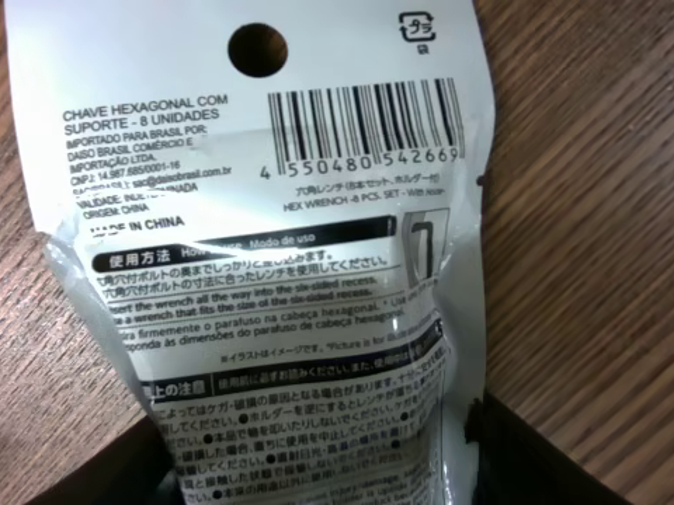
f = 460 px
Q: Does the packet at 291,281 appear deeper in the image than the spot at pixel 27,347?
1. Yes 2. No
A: 2
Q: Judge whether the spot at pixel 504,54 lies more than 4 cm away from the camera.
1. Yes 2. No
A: 1
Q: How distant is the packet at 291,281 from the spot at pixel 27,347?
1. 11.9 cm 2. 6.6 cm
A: 2
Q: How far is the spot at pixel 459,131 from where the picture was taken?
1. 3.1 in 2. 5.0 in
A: 1
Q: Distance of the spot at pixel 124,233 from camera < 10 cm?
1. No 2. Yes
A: 2
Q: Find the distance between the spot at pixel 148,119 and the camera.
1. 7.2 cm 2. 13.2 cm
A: 1
